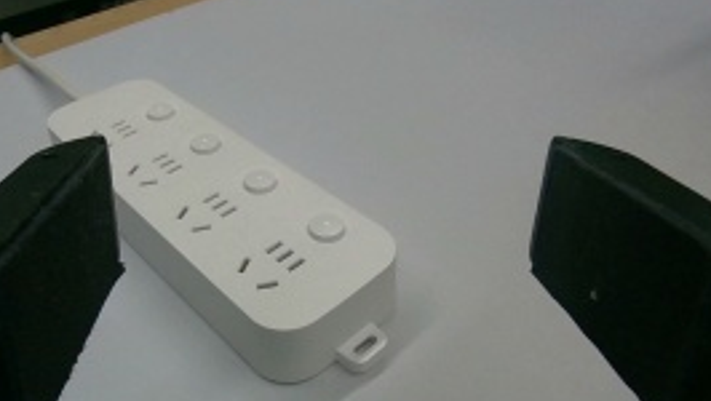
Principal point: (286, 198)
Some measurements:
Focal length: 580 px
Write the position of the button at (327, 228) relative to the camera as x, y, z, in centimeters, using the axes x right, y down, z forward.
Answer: 1.6, 1.2, 23.2
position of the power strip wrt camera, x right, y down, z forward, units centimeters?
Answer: -0.6, 2.3, 22.2
